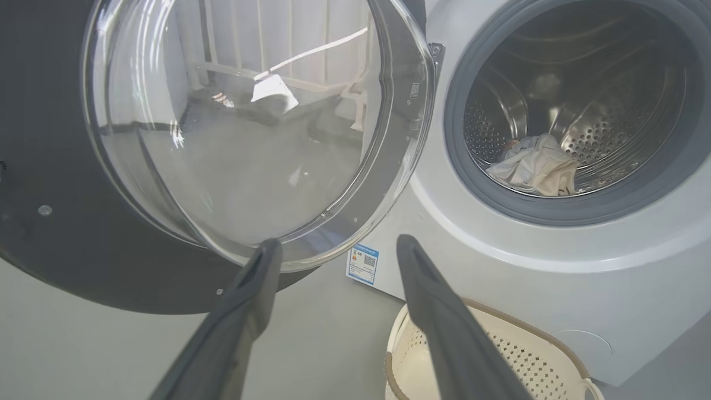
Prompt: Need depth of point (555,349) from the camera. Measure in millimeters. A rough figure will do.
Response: It's 444 millimetres away.

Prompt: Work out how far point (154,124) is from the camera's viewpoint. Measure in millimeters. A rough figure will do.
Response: The camera is 172 millimetres from point (154,124).

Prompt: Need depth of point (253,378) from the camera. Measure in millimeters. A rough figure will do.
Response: Roughly 476 millimetres.

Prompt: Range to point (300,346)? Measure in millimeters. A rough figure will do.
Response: 532 millimetres or so.

